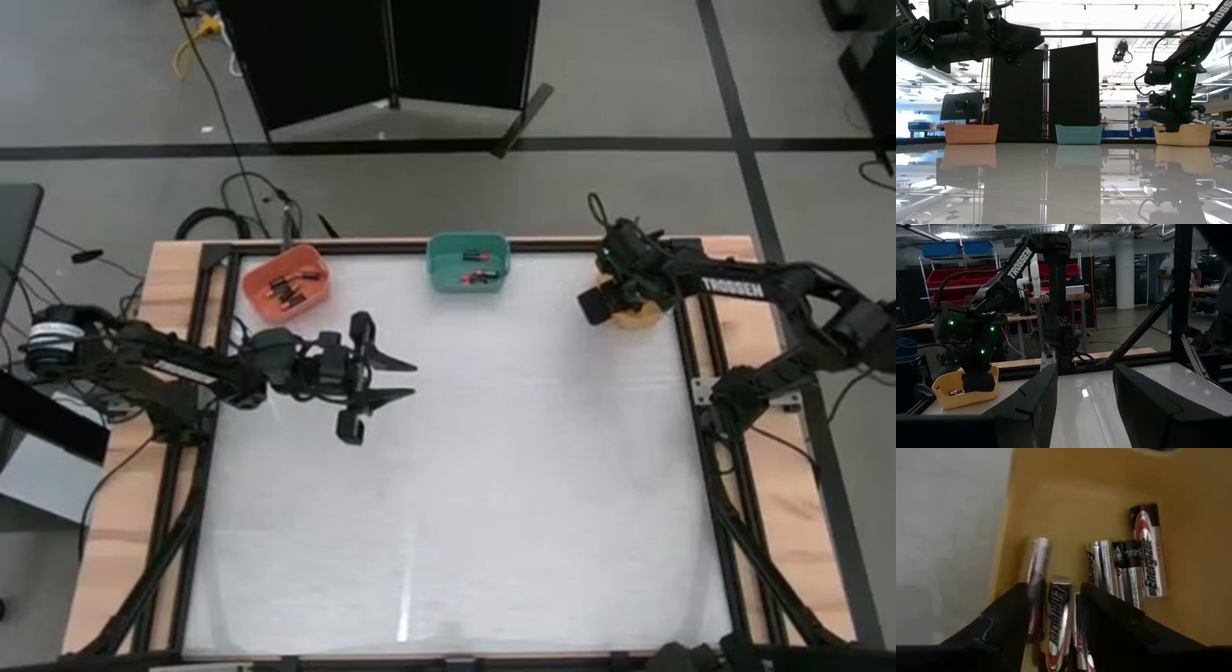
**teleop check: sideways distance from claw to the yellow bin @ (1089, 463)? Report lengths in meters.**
right: 0.017 m

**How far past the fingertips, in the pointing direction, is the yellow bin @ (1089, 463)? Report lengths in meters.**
0.024 m

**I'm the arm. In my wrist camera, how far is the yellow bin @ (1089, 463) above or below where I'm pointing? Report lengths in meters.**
up: 0.053 m

